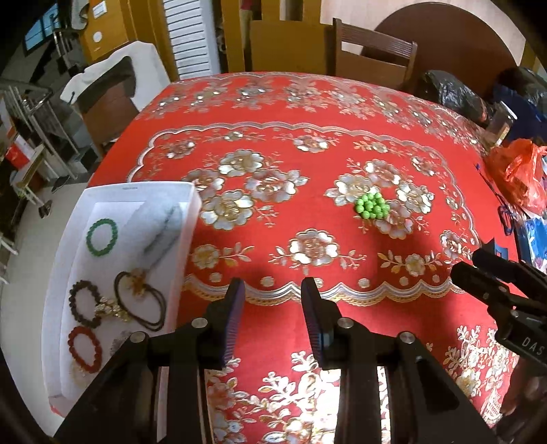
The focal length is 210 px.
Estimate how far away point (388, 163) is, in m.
0.279
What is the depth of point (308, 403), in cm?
14.1
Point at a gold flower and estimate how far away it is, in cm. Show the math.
Location: (228, 210)
Edge pixels: (203, 221), (252, 200)
Size in pixels = sqrt((252 - 203)^2 + (221 - 200)^2) = 53 px
Actual size: about 6.1 cm
Distance from the camera = focal length * actual size / size in pixels = 210 * 6.1 / 53 = 24.2 cm
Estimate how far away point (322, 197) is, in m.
0.246
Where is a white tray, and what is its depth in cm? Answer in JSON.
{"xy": [118, 201], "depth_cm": 24.1}
